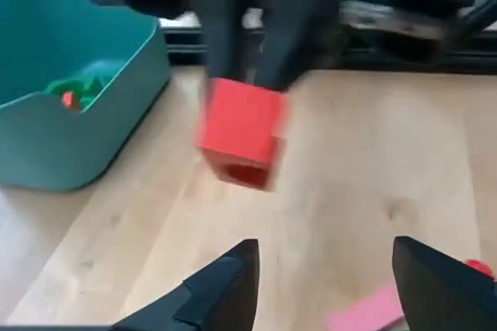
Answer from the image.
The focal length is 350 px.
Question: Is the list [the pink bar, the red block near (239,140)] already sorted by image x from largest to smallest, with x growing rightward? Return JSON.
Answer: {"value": "yes"}

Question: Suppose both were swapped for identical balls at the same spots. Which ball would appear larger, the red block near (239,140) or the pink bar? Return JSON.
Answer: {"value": "the red block"}

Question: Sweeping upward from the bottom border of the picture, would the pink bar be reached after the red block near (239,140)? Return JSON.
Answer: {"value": "no"}

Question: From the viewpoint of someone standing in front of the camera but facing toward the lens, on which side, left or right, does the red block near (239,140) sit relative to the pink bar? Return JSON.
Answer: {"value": "right"}

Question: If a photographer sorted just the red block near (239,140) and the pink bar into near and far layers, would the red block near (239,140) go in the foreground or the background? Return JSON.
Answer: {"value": "the foreground"}

